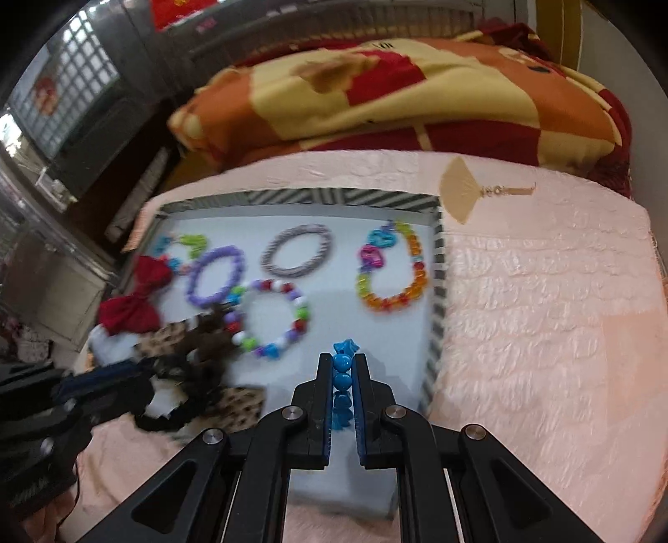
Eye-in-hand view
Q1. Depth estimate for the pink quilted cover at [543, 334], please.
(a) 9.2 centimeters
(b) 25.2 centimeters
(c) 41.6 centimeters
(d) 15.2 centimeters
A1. d

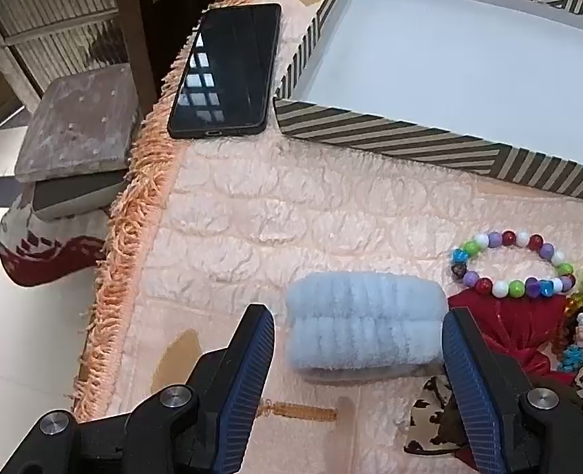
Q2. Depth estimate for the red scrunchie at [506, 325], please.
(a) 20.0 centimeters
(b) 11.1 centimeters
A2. a

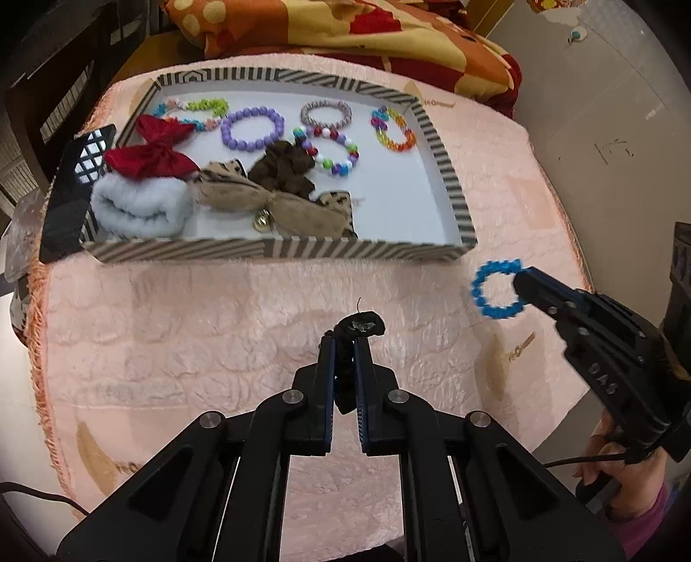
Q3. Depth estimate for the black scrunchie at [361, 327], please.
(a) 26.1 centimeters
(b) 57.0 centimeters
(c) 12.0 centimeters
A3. c

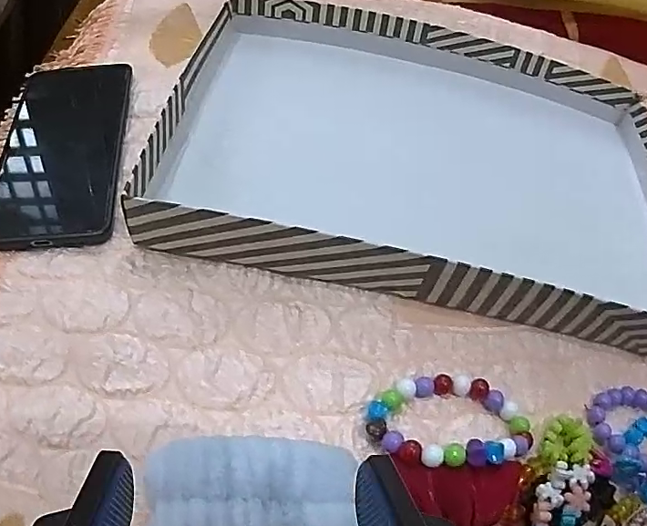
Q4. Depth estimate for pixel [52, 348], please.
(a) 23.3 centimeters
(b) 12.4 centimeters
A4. a

